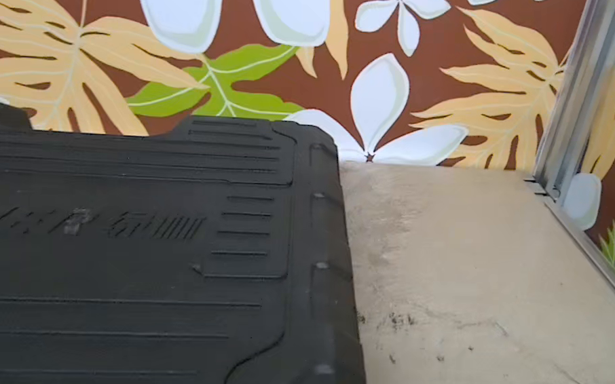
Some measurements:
1. Please determine how far apart the large black tool case at column 12, row 283 and the surface at column 610, row 206 are.
[a] 13.2 centimetres
[b] 26.5 centimetres
[c] 53.0 centimetres
[c]
2. I want to know how far the surface at column 546, row 68 is from the camera.
[a] 25.8 centimetres
[b] 13.1 centimetres
[c] 100.4 centimetres
[d] 50.9 centimetres
[d]
3. The large black tool case at column 12, row 283 is how far from the camera?
[a] 12.5 centimetres
[b] 20.4 centimetres
[b]
4. Depth comparison between the surface at column 142, row 147 and the surface at column 117, row 307: which is farther?
[a] the surface at column 117, row 307
[b] the surface at column 142, row 147
[b]
